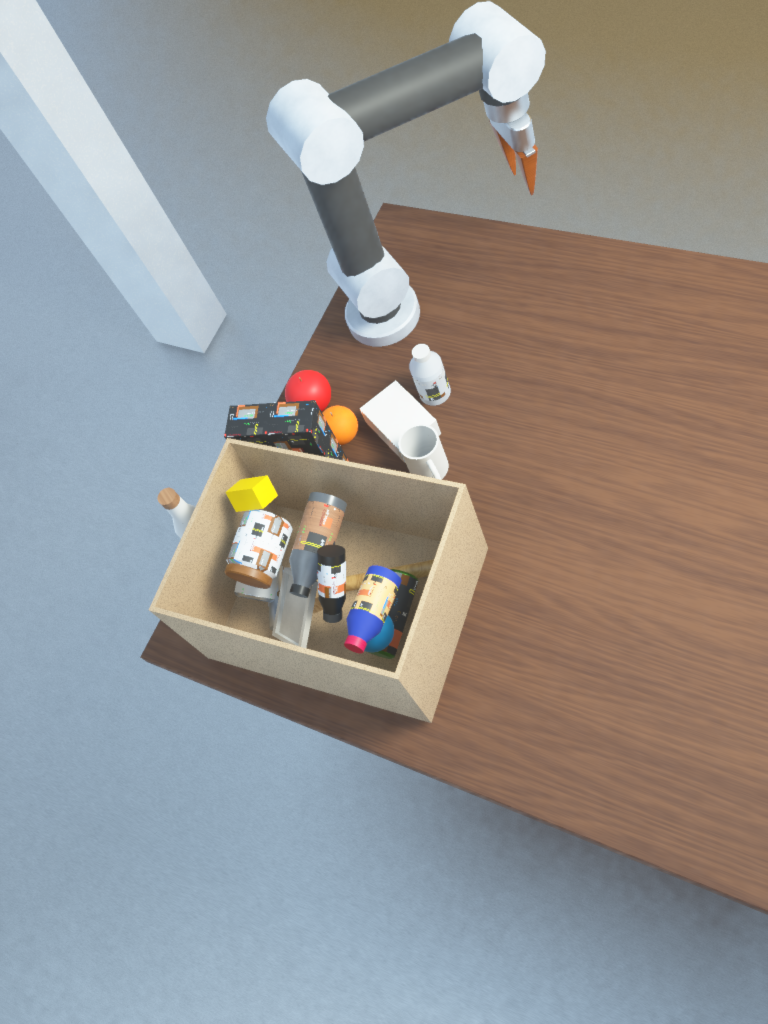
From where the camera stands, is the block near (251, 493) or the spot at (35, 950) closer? The block near (251, 493).
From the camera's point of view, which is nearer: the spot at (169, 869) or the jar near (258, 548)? The jar near (258, 548).
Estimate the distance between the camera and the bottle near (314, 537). 1.47 meters.
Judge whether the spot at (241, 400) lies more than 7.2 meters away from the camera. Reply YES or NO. NO.
